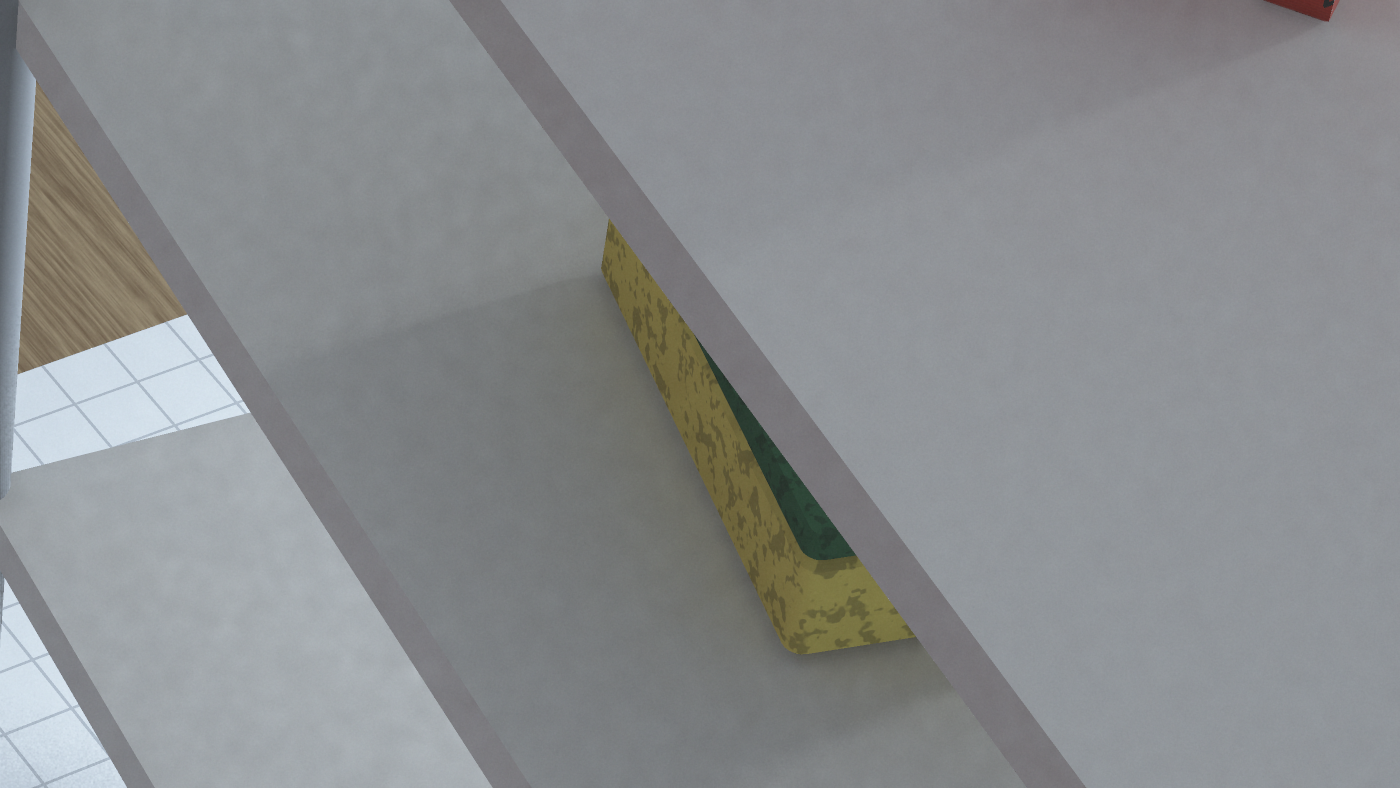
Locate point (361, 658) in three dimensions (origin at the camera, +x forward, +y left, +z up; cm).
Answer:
(111.7, 7.0, -5.5)

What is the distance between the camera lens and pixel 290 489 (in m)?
1.15

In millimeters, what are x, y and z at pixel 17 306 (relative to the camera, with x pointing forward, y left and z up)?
(1103, 139, 18)

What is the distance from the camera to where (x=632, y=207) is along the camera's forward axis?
82.1 centimetres

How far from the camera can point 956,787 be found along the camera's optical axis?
922 mm

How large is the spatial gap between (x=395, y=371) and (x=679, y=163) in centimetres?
17.0

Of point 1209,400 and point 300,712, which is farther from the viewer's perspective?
point 300,712

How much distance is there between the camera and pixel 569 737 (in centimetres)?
91.9

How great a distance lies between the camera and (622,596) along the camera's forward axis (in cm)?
94.6

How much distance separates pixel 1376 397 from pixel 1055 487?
0.06 metres

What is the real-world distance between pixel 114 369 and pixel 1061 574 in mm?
854

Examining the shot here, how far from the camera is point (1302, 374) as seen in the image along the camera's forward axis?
0.81 metres

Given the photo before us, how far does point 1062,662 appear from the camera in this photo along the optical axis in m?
0.75

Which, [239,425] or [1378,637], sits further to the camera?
[239,425]

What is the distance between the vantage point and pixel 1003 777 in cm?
92.5

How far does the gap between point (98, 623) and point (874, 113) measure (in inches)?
12.92

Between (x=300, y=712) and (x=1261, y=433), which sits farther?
(x=300, y=712)

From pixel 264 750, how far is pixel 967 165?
312 millimetres

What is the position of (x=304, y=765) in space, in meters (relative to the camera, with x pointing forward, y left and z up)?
(1.092, 0.080, -0.075)

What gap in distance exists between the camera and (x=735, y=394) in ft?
3.10

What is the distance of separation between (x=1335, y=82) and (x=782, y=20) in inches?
3.49
